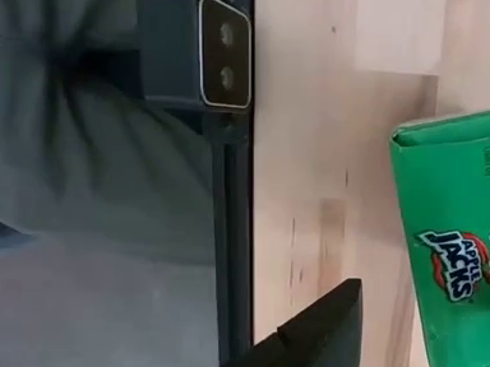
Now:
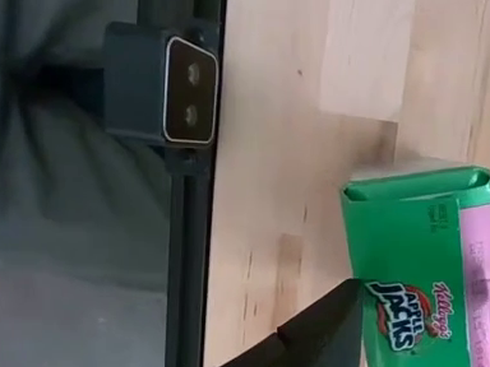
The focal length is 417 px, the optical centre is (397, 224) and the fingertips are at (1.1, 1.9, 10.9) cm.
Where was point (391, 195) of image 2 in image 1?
[444, 138]
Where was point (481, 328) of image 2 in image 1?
out of view
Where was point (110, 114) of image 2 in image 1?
[148, 83]
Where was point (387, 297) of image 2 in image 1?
[443, 247]
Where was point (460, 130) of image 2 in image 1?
out of view
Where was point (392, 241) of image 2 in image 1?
[445, 190]
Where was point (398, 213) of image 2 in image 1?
[452, 157]
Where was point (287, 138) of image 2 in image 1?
[324, 99]
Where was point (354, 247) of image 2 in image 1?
[405, 198]
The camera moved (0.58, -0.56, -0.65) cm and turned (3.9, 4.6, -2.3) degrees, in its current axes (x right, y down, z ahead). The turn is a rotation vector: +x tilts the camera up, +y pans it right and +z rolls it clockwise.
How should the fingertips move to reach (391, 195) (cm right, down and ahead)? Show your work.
In image 1: (444, 138)
Lens distortion: small
With the camera's turn undone = (444, 138) rotated by (-3.9, -4.6, 2.3) degrees = (413, 169)
Parallax in y = 169 - 195 = -26 px
Pixels from centre = 169 - 224 = -55 px
Depth = (focal length * move down - pixels from centre * move ahead) / parallax = (417 * (-0.56) - (-55) * (-0.65)) / (-26) = (-233.52 - 35.75) / (-26) = -269.27 / (-26) = 10.4 cm
Right of the camera = (x - centre x) * depth / focal length = (391 - 397) * 10.4 / 417 = -0.1 cm
Down from the camera = (y - centre y) * depth / focal length = (195 - 224) * 10.4 / 417 = -0.7 cm
From the fingertips = (right, down, depth) - fingertips = (-0.1, -0.7, 10.4) - (1.1, 1.9, 10.9) = (-1.2, -2.6, -0.5) cm
Would the fingertips close on that exact spot? no
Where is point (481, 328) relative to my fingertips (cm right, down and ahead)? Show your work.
In image 1: out of view, so can't triangulate
Depth: about 11.2 cm
Right of the camera = (x - centre x) * depth / focal length = (481 - 397) * 11.2 / 417 = 2.3 cm
Down from the camera = (y - centre y) * depth / focal length = (328 - 224) * 11.2 / 417 = 2.8 cm
From the fingertips = (right, down, depth) - fingertips = (2.3, 2.8, 11.2) - (1.1, 1.9, 10.9) = (1.2, 0.9, 0.3) cm
Would the fingertips close on that exact spot? yes
